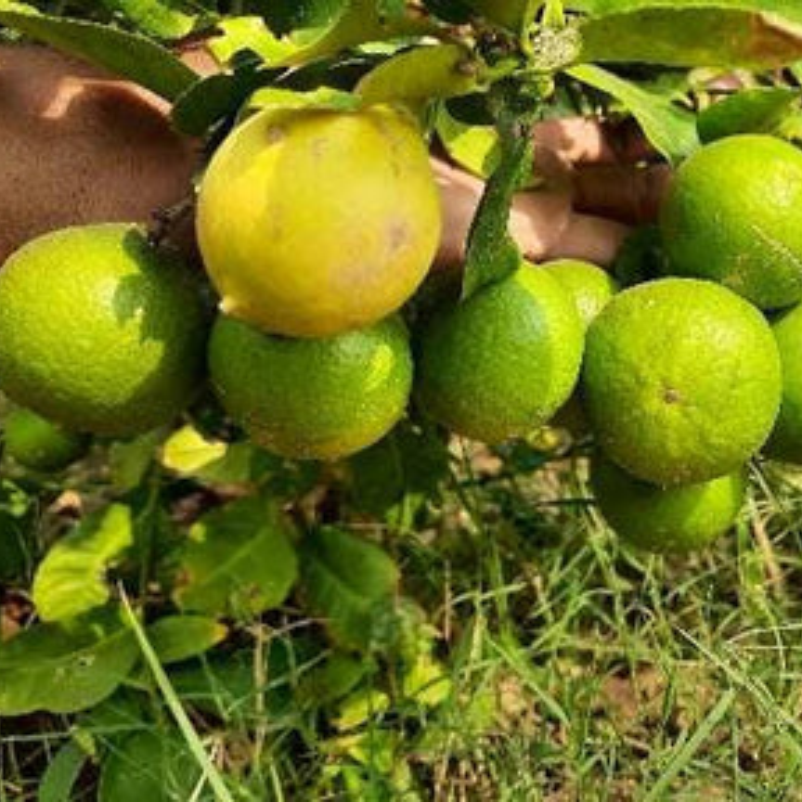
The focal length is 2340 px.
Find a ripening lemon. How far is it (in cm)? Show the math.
Position in the image: (318, 218)
Edges: (210, 277), (430, 160)
Span in pixels = sqrt((430 - 210)^2 + (277 - 160)^2) = 249 px
Physical span ≈ 5.3 cm
Depth = focal length * physical span / span in pixels = 2340 * 5.3 / 249 = 49.8 cm
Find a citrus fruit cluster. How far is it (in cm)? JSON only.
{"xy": [452, 357], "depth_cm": 57.2}
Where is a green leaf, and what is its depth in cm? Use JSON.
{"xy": [51, 669], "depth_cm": 68.6}
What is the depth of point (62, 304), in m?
0.545
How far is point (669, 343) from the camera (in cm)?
57.1
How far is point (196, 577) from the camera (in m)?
0.730
